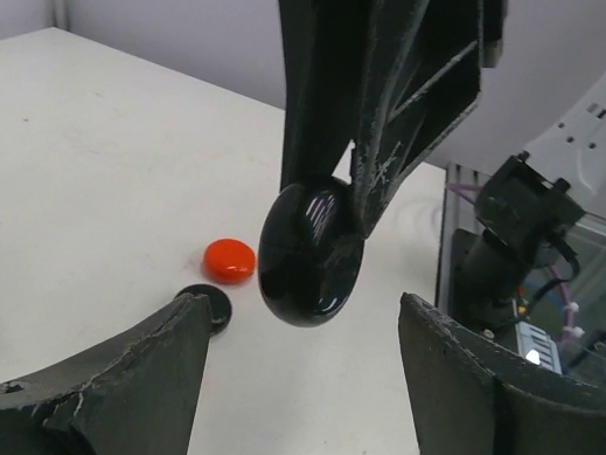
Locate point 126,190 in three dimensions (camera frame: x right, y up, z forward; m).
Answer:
(-0.188, 0.039, 0.488)

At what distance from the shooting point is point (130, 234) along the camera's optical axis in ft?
1.431

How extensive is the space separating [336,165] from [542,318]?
0.439 metres

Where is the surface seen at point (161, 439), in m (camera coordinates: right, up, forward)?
(-0.032, -0.048, 0.101)

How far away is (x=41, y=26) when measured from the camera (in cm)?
78.9

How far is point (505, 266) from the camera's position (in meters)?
0.451

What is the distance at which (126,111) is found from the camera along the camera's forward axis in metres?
0.622

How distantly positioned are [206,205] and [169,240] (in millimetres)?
73

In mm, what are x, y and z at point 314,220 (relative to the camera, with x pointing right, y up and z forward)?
(3, 2, 132)

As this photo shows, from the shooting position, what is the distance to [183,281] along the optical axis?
1.336 feet

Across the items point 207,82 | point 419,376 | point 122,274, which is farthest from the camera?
point 207,82

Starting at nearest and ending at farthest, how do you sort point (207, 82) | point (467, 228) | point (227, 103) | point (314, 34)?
point (314, 34)
point (467, 228)
point (227, 103)
point (207, 82)

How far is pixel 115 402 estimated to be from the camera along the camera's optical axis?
7.8cm

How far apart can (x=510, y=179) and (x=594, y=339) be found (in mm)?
613

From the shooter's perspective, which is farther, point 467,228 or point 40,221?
point 467,228

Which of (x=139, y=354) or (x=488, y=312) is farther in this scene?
(x=488, y=312)

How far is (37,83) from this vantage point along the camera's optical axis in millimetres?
621

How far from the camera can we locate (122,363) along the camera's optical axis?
0.087 meters

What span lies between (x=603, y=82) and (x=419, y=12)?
1.143ft

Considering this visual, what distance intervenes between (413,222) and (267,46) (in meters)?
0.379

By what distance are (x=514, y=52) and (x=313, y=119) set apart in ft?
2.058

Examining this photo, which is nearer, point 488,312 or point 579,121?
point 579,121

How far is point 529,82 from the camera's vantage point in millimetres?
674
